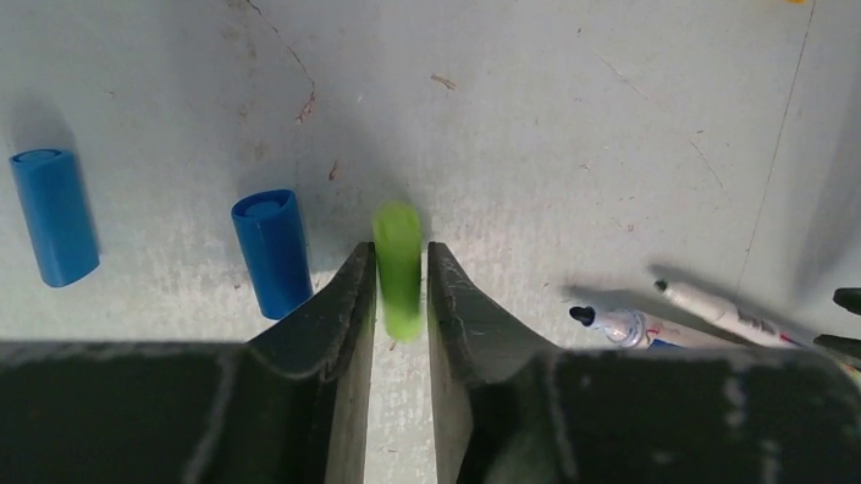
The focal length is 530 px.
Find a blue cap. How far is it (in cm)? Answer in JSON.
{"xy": [50, 191], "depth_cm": 11.7}
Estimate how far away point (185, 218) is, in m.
0.135
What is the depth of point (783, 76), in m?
0.166
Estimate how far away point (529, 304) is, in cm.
17.6
